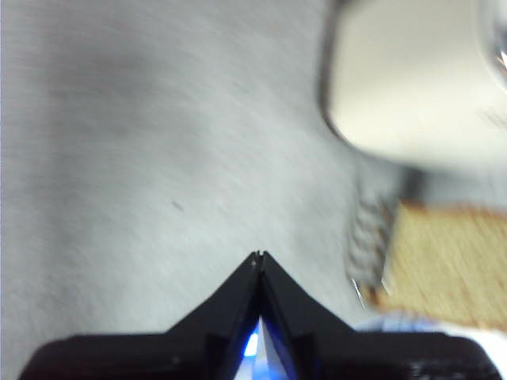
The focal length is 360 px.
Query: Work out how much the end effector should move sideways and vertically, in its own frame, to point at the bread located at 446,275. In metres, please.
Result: Right by 0.163 metres, down by 0.108 metres.
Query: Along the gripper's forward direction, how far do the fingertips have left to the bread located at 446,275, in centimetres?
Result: About 15.5 centimetres.
